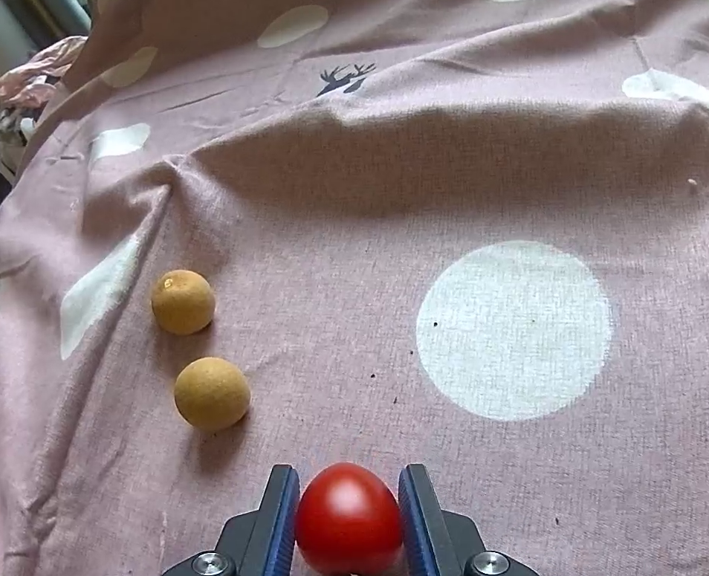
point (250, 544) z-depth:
76 mm
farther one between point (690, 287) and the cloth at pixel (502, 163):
the cloth at pixel (502, 163)
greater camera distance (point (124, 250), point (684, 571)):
point (124, 250)
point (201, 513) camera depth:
135 mm
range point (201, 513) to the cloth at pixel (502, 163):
171 mm
